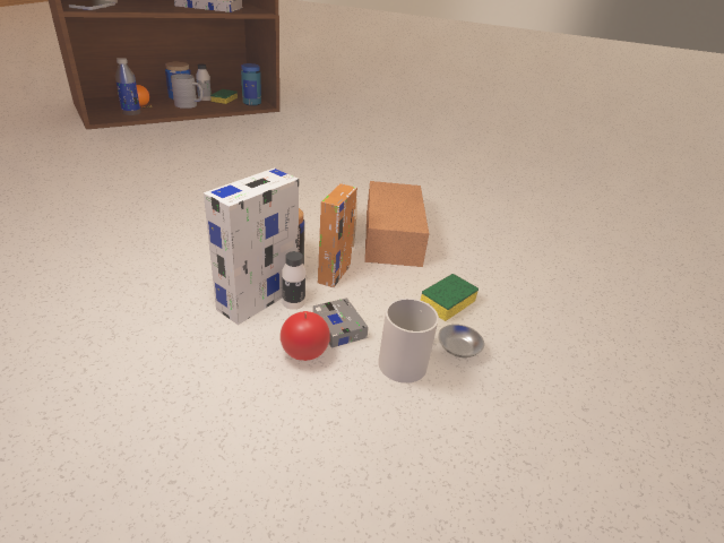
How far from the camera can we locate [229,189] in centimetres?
75.6

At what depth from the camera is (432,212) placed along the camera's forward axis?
1.267 metres

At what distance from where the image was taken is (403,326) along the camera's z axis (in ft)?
2.636

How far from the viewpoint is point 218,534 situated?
1.816 ft

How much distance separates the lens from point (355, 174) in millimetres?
1422

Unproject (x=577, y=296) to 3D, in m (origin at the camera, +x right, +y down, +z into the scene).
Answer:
(0.448, 0.053, 1.006)

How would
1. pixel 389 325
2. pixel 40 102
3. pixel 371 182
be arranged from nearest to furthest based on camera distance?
pixel 389 325
pixel 371 182
pixel 40 102

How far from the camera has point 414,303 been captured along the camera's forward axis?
77.5 centimetres

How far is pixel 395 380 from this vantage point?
0.768 m

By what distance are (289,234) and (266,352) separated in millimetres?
208

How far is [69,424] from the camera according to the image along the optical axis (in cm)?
65.4

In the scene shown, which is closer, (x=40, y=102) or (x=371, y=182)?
(x=371, y=182)

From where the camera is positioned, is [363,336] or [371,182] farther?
[371,182]

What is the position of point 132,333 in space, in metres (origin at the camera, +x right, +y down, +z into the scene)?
(-0.382, 0.103, 0.806)

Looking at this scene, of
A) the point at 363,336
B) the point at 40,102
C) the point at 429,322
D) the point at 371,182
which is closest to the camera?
the point at 429,322

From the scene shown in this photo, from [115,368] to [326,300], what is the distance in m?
0.371

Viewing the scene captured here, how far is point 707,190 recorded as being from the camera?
1.563 metres

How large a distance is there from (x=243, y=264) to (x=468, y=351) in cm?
40.9

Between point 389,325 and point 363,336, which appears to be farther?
point 363,336

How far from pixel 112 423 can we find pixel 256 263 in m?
0.315

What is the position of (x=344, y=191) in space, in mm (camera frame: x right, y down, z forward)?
(-33, -149, 903)

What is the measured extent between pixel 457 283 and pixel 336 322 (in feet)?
0.880

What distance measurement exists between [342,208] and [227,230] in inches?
8.67
